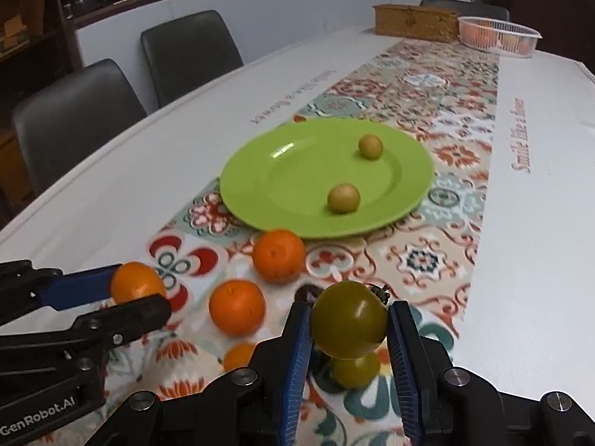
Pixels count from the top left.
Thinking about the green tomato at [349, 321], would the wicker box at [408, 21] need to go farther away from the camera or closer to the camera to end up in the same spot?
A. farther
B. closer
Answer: B. closer
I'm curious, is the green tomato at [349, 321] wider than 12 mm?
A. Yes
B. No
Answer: A. Yes
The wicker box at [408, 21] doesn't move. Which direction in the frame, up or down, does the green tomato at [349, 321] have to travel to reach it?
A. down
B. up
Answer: B. up
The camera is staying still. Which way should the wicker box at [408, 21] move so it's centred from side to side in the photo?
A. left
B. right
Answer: A. left
